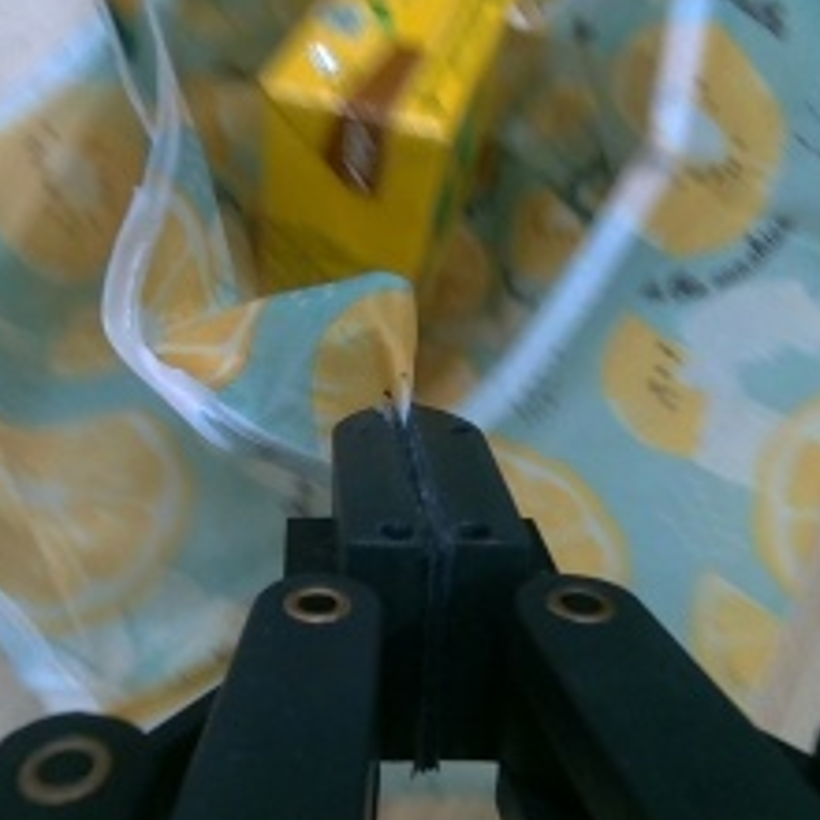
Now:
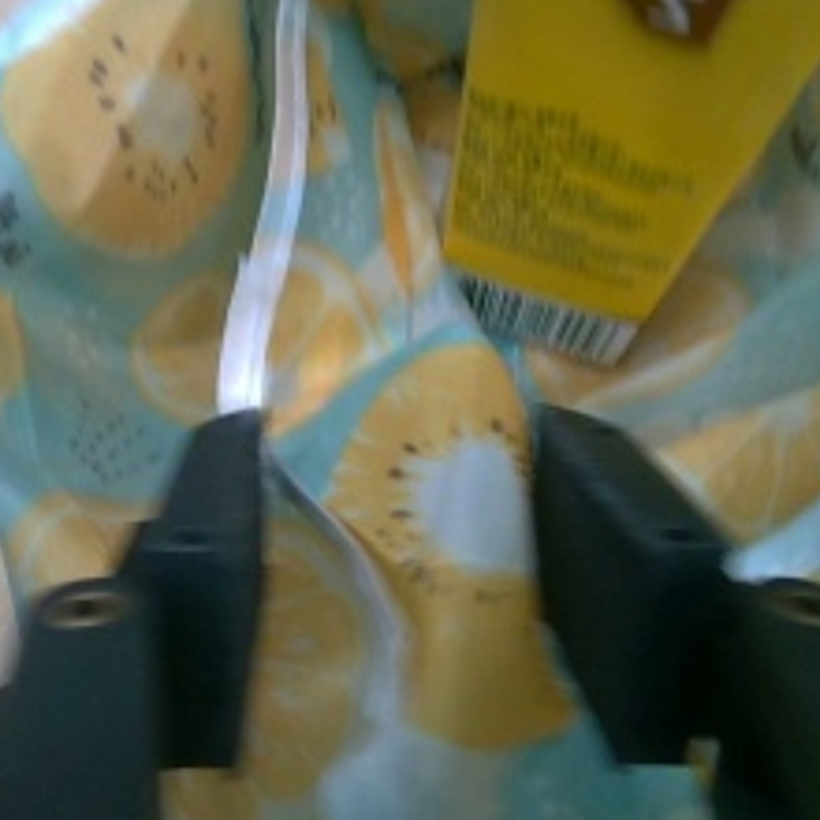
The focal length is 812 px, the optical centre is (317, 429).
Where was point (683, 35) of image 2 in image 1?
[368, 191]
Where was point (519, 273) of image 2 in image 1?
hidden
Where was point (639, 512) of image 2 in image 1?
on the gripper
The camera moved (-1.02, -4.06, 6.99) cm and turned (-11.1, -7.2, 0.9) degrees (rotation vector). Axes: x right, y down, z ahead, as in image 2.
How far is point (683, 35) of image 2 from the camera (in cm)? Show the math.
Same point in image 1: (368, 191)
Lens distortion: small
With the camera's turn undone = (368, 191) rotated by (11.1, 7.2, -0.9) degrees = (475, 0)
Disparity in x = 475 - 683 = -208 px
Pixels from centre = 475 - 317 = 158 px
Depth = (focal length * move right - pixels from centre * move ahead) / disparity = (812 * (-1.02) - 158 * 6.99) / (-208) = (-828.24 - 1104.42) / (-208) = -1932.66 / (-208) = 9.3 cm
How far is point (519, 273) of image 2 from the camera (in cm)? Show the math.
Same point in image 1: hidden, so can't triangulate
Estimated depth: about 14.8 cm
